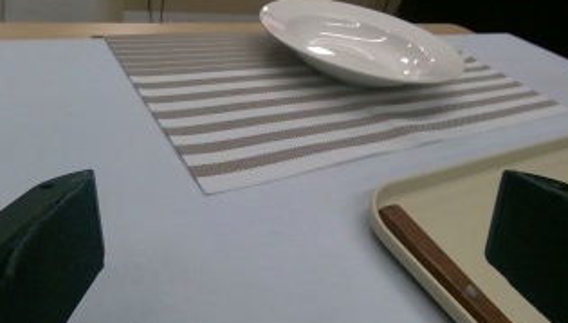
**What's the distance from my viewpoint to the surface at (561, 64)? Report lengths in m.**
0.623 meters

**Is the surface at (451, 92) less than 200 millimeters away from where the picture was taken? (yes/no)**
No

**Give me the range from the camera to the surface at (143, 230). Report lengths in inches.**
7.6 inches

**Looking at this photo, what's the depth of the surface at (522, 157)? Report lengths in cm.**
33.5 centimeters

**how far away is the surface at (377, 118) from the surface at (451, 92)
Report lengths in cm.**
13.6 centimeters

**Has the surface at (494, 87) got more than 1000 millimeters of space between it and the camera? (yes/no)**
No

